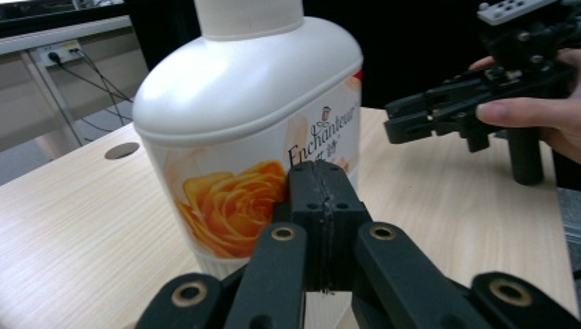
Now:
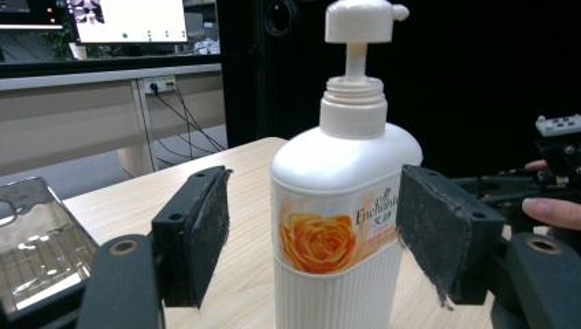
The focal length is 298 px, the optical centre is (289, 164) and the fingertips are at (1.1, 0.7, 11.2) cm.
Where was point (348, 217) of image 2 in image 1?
[276, 163]
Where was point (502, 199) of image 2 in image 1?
[453, 111]
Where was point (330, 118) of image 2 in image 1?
[212, 9]
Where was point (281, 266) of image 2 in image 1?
[202, 258]
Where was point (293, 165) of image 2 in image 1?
[165, 100]
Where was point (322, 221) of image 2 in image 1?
[237, 180]
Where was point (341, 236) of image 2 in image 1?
[273, 194]
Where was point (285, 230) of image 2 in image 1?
[186, 208]
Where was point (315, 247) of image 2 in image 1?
[238, 221]
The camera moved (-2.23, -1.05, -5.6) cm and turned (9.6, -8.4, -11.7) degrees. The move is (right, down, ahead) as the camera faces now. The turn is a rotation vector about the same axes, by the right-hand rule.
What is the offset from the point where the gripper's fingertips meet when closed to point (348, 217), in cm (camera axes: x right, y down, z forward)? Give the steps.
Match in image 1: (276, 163)
Lens distortion: small
Without the rotation = (276, 163) rotated by (-9.6, 8.4, 11.7) degrees = (315, 215)
Disparity in x = 315 - 348 = -33 px
Pixels from centre = 315 - 289 = 26 px
Depth = (focal length * move right - pixels from centre * move ahead) / disparity = (298 * (-2.23) - 26 * (-5.6)) / (-33) = (-664.54 - (-145.6)) / (-33) = -518.94 / (-33) = 15.7 cm
Right of the camera = (x - centre x) * depth / focal length = (348 - 289) * 15.7 / 298 = 3.1 cm
Down from the camera = (y - centre y) * depth / focal length = (217 - 164) * 15.7 / 298 = 2.8 cm
From the fingertips = (right, down, depth) - fingertips = (3.1, 2.8, 15.7) - (1.1, 0.7, 11.2) = (2.0, 2.1, 4.5) cm
Between the fingers? no
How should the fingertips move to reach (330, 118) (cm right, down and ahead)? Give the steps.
Match in image 1: (212, 9)
Lens distortion: small
Without the rotation = (212, 9) rotated by (-9.6, 8.4, 11.7) degrees = (286, 63)
Disparity in y = 63 - 118 = -55 px
Pixels from centre = 63 - 164 = -101 px
Depth = (focal length * move down - pixels from centre * move ahead) / disparity = (298 * (-1.05) - (-101) * (-5.6)) / (-55) = (-312.9 - 565.6) / (-55) = -878.5 / (-55) = 16.0 cm
Right of the camera = (x - centre x) * depth / focal length = (330 - 289) * 16.0 / 298 = 2.2 cm
Down from the camera = (y - centre y) * depth / focal length = (118 - 164) * 16.0 / 298 = -2.5 cm
From the fingertips = (right, down, depth) - fingertips = (2.2, -2.5, 16.0) - (1.1, 0.7, 11.2) = (1.1, -3.2, 4.8) cm
Between the fingers? no
